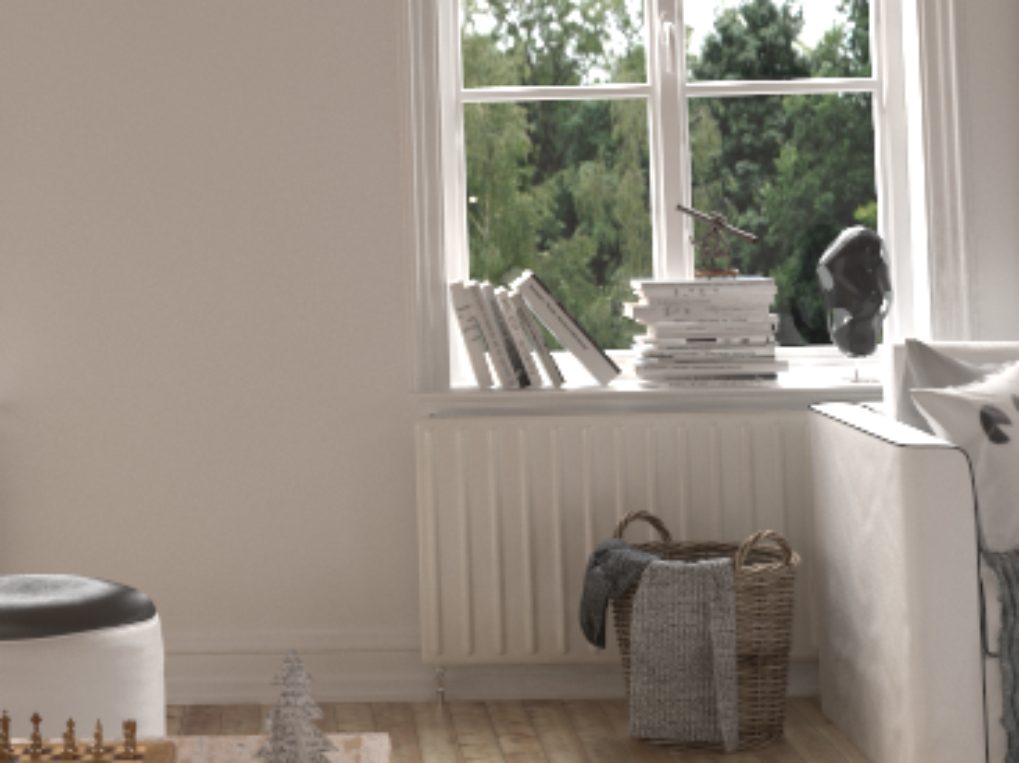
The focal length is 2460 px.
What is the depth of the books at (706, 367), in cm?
545.7
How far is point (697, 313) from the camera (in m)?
5.466
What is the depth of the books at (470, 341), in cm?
549.4
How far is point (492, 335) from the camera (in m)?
5.425
